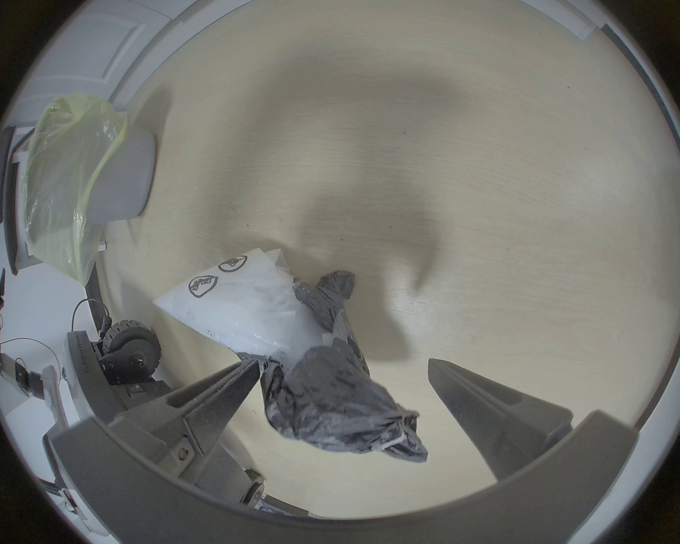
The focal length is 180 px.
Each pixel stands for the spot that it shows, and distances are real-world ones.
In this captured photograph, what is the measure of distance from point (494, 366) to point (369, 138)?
0.24 meters

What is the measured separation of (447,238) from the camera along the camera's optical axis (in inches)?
4.99

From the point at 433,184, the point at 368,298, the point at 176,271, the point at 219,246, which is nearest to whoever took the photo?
the point at 433,184

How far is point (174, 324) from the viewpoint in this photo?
0.24 m

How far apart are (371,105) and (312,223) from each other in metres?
0.11

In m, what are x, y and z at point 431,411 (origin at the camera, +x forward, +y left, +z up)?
(0.158, -0.099, -0.151)

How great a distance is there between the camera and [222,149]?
0.528ft

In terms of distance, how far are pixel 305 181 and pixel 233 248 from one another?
106 mm

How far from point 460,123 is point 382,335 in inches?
7.43

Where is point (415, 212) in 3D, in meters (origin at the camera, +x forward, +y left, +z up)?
(0.130, -0.057, 0.045)

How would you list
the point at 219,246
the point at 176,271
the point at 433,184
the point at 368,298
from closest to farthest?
the point at 433,184, the point at 368,298, the point at 219,246, the point at 176,271

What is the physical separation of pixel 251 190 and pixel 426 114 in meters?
0.17

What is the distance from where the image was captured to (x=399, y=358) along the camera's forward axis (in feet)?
0.51

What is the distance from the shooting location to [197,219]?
18.8 cm

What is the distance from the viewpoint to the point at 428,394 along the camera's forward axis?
0.15 m

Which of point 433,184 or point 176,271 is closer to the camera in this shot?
point 433,184

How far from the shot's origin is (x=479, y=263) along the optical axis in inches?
4.86

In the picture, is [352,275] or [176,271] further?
[176,271]

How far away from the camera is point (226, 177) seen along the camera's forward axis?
0.17 metres

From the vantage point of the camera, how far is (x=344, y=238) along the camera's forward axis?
0.15 meters

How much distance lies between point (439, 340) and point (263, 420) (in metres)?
0.29

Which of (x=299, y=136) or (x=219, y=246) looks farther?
(x=219, y=246)

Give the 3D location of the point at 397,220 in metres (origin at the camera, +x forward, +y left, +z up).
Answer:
(0.135, -0.044, 0.040)
